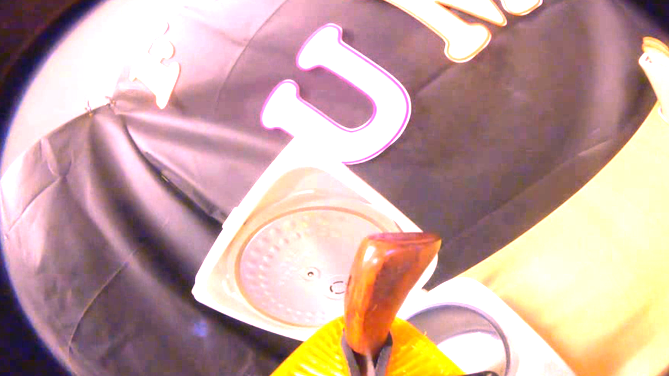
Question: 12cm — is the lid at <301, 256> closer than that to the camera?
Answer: No

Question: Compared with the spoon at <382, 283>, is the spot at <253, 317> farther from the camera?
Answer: Yes

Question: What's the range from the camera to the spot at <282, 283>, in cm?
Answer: 23cm

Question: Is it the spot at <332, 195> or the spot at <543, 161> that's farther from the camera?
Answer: The spot at <543, 161>

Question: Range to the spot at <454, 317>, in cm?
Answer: 23cm

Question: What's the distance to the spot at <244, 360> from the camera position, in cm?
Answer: 53cm

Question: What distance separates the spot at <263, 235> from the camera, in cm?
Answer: 21cm

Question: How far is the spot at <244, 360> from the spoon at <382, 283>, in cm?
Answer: 76cm

